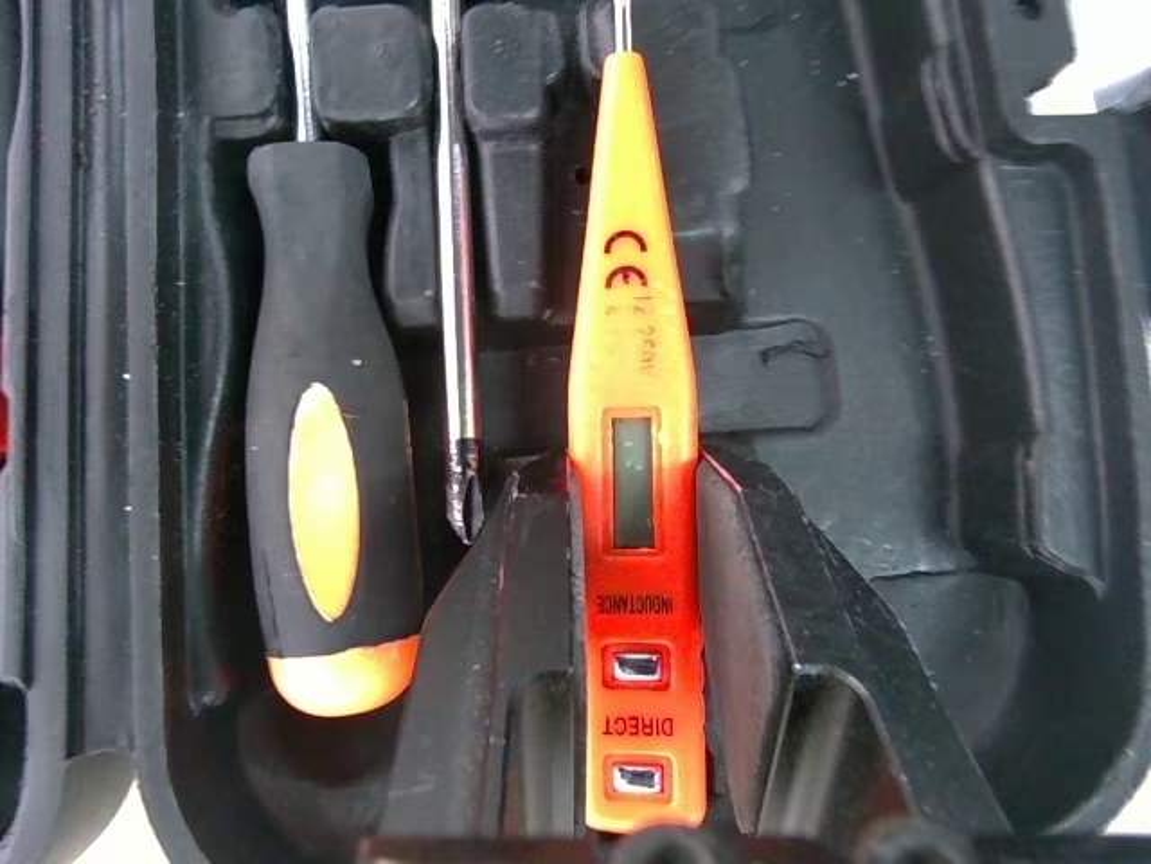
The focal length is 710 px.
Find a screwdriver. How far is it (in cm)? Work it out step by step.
Position in the image: (330, 449)
Opposite edges: (252, 363), (392, 352)
Span in the image = √((392 − 252)² + (363 − 352)²) = 140 px
True span ≈ 1.9 cm
Depth = focal length × true span / span in the image = 710 × 1.9 / 140 = 9.6 cm
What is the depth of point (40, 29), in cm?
10.2
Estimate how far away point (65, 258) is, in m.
0.096
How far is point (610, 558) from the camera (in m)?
0.088
